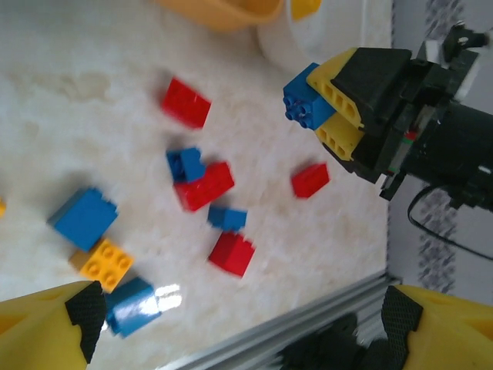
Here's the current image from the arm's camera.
Seen from the camera, would moving leftward make the gripper's sideways miss of the blue brick at pixel (187, 169) worse? No.
Rotate the picture 270 degrees clockwise. Does the blue lego at pixel (306, 107) end up above or below the red lego at pixel (183, 103)? Above.
Which direction in the camera image, left or right, would you advise sending the gripper so it ends up nearer the red lego at pixel (183, 103)? Left.
Suppose I flip the picture like a mirror. Where does the blue brick at pixel (187, 169) land relative to the blue lego at pixel (306, 107): right or left? Right.
